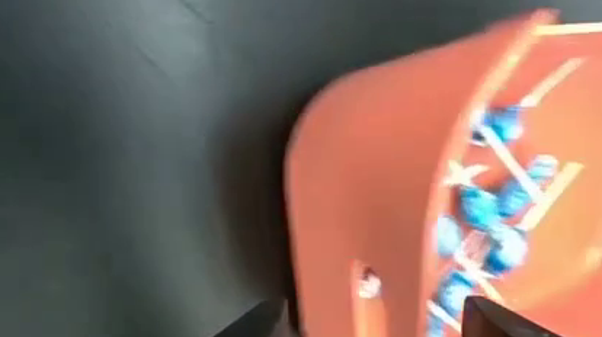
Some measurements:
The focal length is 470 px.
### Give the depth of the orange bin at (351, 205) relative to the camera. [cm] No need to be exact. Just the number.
14

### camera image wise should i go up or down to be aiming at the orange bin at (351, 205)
up

